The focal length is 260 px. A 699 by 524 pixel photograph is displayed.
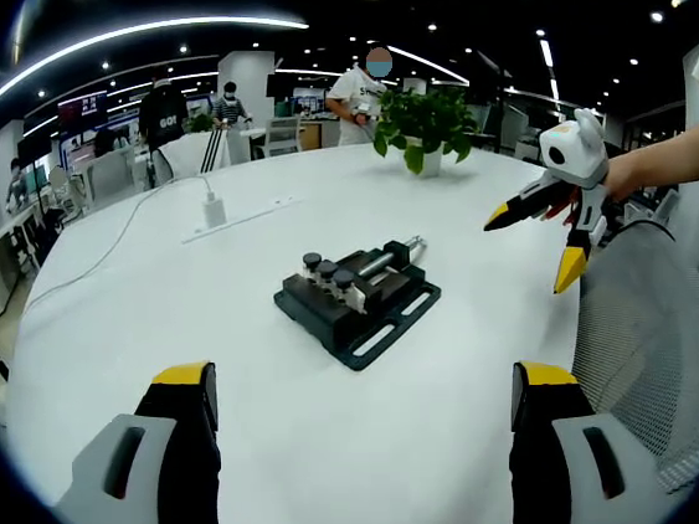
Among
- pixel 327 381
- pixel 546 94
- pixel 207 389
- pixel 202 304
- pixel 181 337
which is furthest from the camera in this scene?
pixel 546 94

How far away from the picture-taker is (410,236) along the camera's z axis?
1.439 ft

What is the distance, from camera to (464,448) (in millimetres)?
147

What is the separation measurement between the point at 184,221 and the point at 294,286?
422mm

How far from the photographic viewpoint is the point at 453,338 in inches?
9.68

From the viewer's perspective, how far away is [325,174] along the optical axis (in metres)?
0.799

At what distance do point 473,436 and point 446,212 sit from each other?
0.465 m

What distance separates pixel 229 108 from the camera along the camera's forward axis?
135.85 inches

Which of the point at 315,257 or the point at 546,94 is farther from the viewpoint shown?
the point at 546,94

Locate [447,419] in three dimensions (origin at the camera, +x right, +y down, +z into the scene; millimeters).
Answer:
(77, 126, 172)

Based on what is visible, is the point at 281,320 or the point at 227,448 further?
the point at 281,320

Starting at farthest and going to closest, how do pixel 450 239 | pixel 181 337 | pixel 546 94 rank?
1. pixel 546 94
2. pixel 450 239
3. pixel 181 337

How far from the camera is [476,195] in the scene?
661 mm

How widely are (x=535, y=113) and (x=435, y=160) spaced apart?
496.5cm

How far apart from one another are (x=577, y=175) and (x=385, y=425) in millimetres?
305

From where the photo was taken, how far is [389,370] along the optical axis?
218 mm

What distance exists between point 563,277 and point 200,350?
363 millimetres

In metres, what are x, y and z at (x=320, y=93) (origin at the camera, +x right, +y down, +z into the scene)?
(-0.699, -3.910, 5.215)

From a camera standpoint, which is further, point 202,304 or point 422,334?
point 202,304

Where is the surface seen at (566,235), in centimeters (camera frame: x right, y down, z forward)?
(51.5, -6.0, 46.6)

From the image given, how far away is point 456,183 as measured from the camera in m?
0.761

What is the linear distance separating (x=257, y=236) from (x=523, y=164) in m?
1.688

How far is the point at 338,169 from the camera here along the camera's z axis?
2.835ft
